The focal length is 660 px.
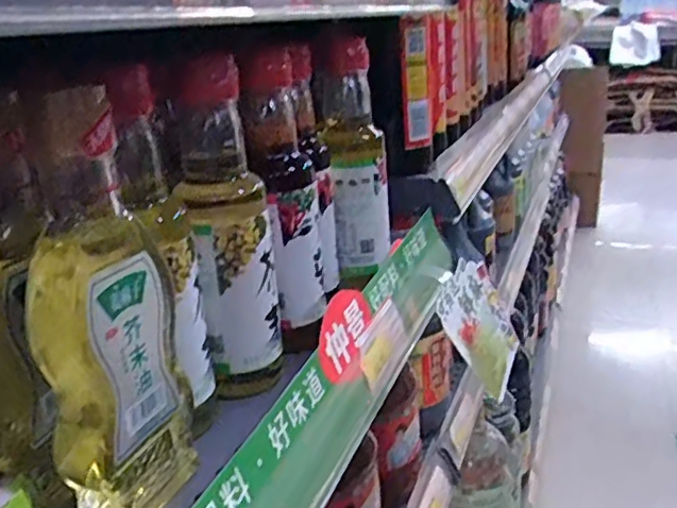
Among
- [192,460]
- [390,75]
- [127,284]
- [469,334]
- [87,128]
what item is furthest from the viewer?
[390,75]

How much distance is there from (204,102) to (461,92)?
50.3 centimetres

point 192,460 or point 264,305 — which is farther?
point 264,305

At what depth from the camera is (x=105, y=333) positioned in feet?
0.760

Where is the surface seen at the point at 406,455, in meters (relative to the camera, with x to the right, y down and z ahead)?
(0.059, 0.176, 0.580)

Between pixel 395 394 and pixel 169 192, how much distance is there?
0.316 m

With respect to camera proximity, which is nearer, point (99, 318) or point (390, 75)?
point (99, 318)

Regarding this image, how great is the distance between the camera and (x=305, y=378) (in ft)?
1.088

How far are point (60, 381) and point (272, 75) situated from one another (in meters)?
0.199

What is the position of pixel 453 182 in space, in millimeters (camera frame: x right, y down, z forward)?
(108, -67, 618)

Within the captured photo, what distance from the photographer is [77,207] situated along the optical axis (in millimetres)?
228

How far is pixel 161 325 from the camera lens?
261 millimetres

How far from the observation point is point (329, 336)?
36.6 centimetres

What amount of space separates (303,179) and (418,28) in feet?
0.805

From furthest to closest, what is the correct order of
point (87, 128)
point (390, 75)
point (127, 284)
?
point (390, 75), point (127, 284), point (87, 128)

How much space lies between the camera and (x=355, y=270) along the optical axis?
47.6 centimetres

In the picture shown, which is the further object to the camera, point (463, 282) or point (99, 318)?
point (463, 282)

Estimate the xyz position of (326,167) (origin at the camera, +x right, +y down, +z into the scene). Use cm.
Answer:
(-0.8, -5.5, 41.9)

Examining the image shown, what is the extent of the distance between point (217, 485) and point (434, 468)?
437 mm

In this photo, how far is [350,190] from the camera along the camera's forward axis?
0.446 meters

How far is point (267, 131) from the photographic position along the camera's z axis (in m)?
0.355

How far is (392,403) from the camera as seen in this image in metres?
0.550

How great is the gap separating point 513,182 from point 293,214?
1.042 meters
